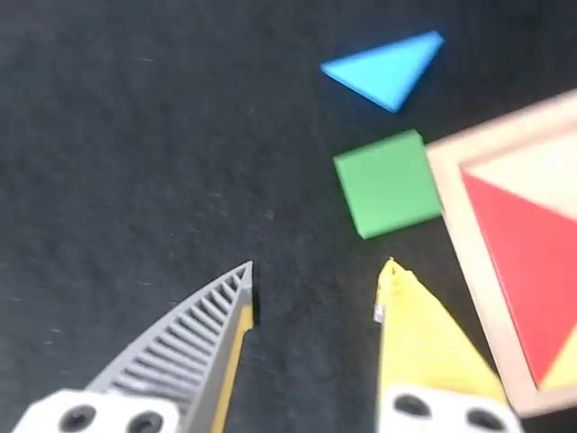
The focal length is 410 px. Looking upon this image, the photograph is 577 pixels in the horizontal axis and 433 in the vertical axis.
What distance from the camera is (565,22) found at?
6.27 inches

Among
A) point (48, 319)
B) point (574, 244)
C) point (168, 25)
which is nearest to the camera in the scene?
point (574, 244)

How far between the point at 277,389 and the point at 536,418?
0.113 metres

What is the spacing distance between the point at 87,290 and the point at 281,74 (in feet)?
0.456

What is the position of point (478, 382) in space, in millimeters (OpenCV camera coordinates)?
(39, 33, 81)

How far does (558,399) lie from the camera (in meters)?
0.168

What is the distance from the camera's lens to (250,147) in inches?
7.22

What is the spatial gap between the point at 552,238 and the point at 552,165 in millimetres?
28

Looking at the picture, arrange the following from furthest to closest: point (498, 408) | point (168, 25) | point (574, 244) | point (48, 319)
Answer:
point (48, 319)
point (168, 25)
point (574, 244)
point (498, 408)

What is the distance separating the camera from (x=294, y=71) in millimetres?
178

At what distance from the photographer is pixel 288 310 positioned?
18.7 cm

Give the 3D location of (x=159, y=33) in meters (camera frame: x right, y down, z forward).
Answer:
(-0.054, -0.080, 0.186)

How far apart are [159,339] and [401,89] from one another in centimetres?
13.0

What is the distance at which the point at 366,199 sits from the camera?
16.9cm

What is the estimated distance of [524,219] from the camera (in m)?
0.161

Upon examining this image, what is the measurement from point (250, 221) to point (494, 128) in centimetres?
10.7

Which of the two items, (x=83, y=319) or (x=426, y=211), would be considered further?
(x=83, y=319)

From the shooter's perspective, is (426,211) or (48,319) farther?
(48,319)

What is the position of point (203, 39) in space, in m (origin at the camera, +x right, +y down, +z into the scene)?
(-0.034, -0.077, 0.183)

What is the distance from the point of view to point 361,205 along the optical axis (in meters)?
0.169

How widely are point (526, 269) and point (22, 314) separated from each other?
235 mm

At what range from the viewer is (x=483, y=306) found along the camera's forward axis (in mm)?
168

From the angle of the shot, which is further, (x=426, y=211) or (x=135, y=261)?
(x=135, y=261)
